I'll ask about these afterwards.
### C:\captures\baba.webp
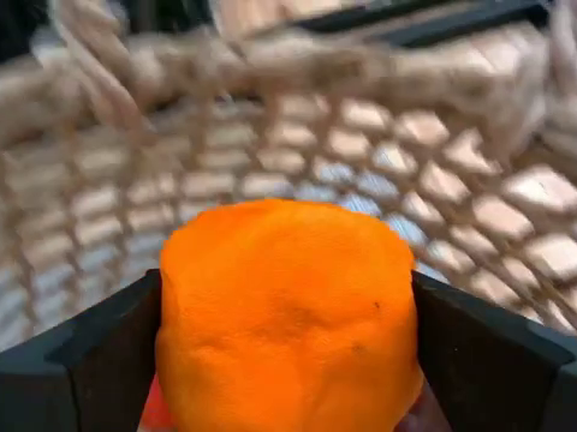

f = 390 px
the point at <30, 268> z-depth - 18.2 centimetres
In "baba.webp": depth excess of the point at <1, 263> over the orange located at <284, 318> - 7.9 centimetres
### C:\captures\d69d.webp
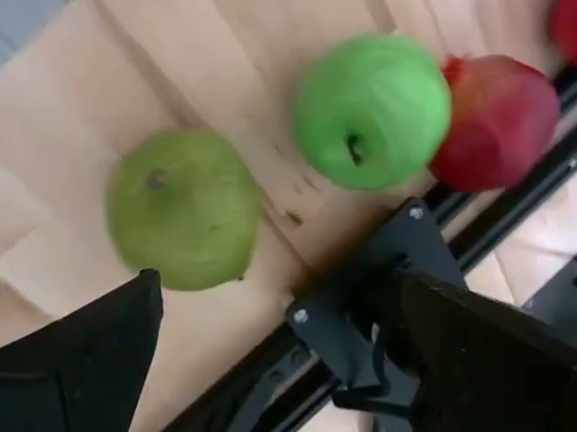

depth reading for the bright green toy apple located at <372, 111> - 18.8 centimetres
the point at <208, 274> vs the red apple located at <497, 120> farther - the red apple located at <497, 120>
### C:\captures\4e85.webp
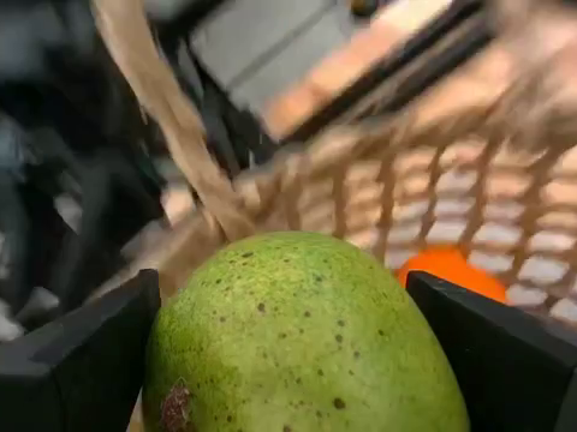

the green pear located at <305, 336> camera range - 7.0 centimetres
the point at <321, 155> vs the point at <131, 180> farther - the point at <131, 180>
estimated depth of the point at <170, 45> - 60.9 centimetres
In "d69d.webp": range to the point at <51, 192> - 19.6 centimetres
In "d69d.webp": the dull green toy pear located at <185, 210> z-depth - 17.9 centimetres
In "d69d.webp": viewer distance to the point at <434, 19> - 26.5 centimetres
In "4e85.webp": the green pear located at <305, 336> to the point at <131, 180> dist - 16.3 centimetres
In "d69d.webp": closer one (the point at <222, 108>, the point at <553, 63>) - the point at <222, 108>
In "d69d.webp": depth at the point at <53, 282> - 20.9 centimetres
